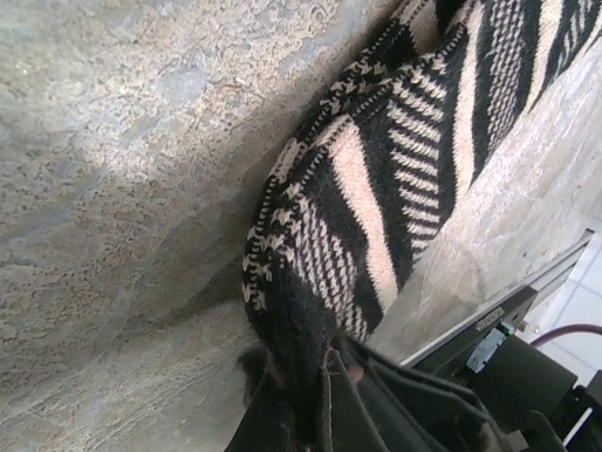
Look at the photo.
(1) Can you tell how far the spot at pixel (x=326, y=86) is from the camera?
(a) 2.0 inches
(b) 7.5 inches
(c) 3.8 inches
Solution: c
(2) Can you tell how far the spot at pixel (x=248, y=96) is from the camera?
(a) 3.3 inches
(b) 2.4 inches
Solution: a
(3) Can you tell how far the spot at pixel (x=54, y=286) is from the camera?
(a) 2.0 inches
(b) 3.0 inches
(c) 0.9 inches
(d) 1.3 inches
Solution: b
